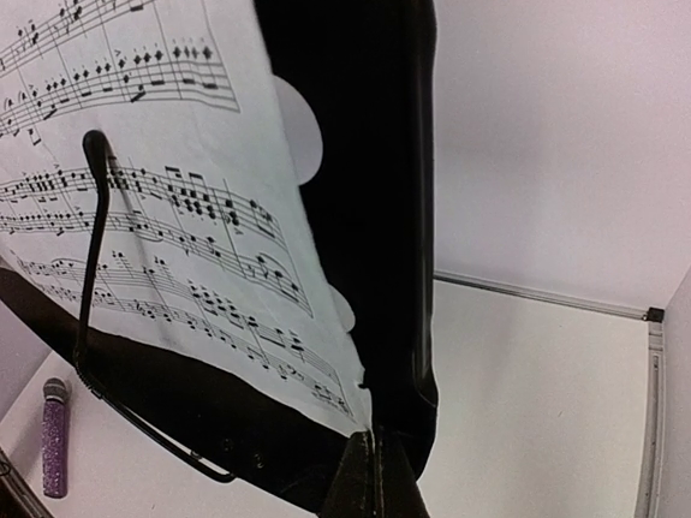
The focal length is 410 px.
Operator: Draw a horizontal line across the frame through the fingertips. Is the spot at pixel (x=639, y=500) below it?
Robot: Yes.
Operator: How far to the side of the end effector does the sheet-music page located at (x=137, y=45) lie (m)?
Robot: Maybe 0.045 m to the left.
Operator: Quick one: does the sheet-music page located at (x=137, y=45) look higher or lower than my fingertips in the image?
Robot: In the image, the sheet-music page located at (x=137, y=45) appears higher than the fingertips.
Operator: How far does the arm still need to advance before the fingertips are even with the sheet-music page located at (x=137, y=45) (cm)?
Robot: About 1.4 cm, forward only.
